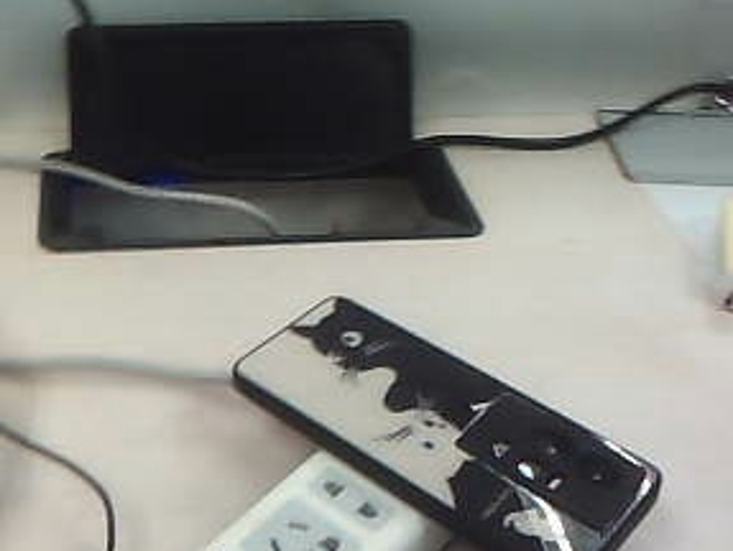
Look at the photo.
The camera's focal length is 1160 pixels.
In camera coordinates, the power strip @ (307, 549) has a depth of 45.3 centimeters.
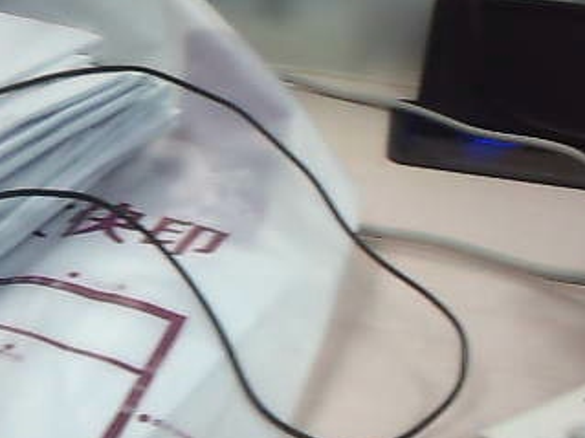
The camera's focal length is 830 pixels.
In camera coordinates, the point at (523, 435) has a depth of 28.5 centimeters.
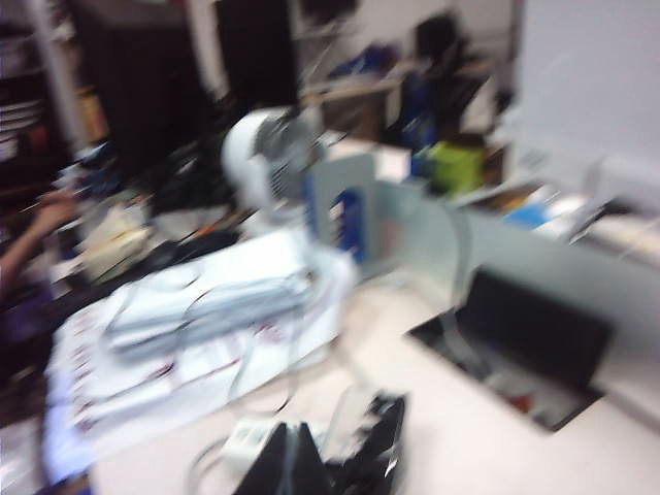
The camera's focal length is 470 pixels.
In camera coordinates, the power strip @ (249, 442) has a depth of 53.7 centimeters.
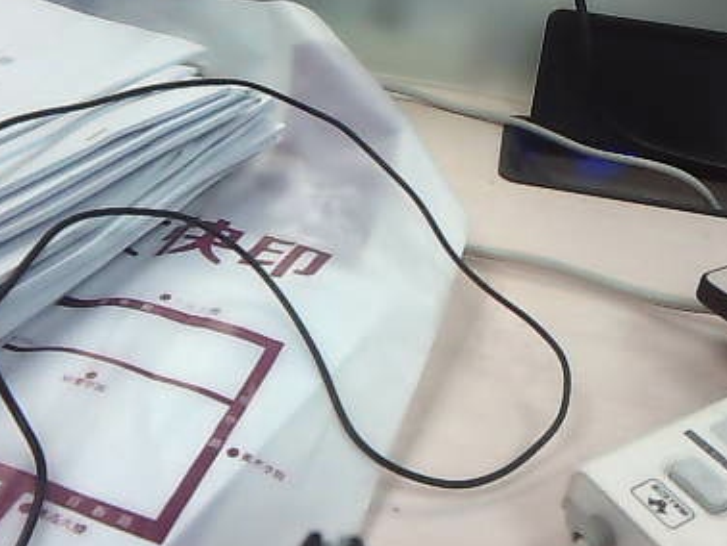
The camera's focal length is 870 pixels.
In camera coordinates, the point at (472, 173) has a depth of 55.6 centimeters.
